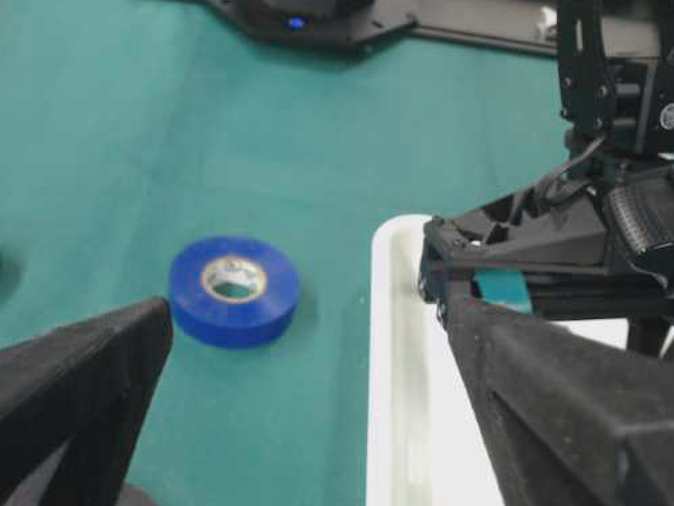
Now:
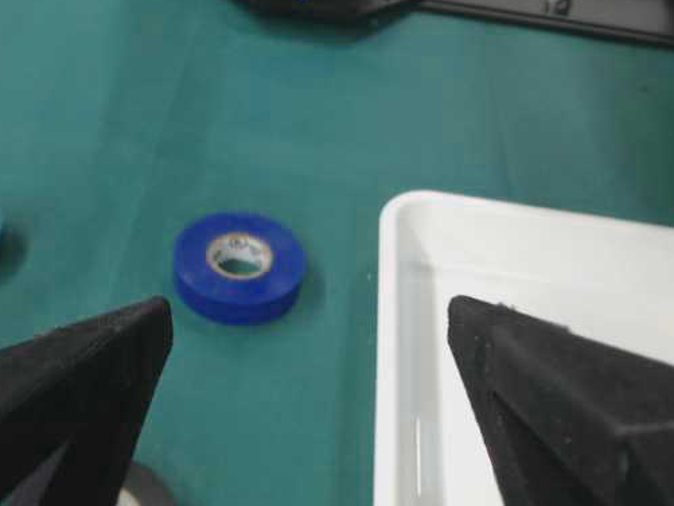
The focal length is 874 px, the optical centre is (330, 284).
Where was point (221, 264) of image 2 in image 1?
[215, 287]
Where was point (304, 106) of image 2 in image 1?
[298, 132]
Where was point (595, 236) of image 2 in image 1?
hidden
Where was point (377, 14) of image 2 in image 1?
[370, 41]
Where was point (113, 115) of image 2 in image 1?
[109, 139]
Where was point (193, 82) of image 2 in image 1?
[188, 107]
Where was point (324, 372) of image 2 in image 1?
[317, 394]
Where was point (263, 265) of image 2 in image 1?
[257, 289]
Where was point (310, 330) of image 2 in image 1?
[302, 353]
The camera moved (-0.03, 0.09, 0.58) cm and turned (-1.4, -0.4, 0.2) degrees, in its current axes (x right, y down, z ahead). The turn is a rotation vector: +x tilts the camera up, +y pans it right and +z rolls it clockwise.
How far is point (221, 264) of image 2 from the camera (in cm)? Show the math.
In image 1: (215, 287)
Lens distortion: small
Corrected for the turn = (215, 287) rotated by (1.4, 0.4, -0.2) degrees = (221, 266)
Shift in y = 266 - 264 = 2 px, too small to triangulate
Estimated depth ≈ 49.6 cm
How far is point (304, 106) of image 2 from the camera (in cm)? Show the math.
In image 1: (298, 132)
Lens distortion: small
Corrected for the turn = (298, 132) rotated by (1.4, 0.4, -0.2) degrees = (303, 110)
Shift in y = 110 - 106 = 4 px, too small to triangulate
Estimated depth ≈ 62.0 cm
